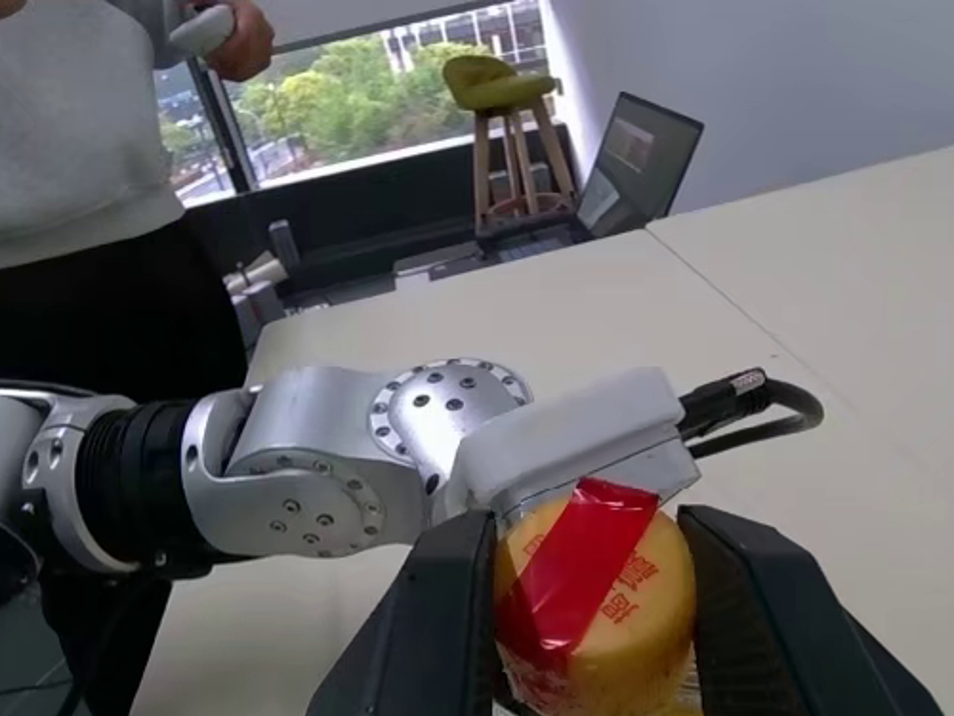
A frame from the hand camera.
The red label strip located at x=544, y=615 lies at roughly 3 inches from the camera.
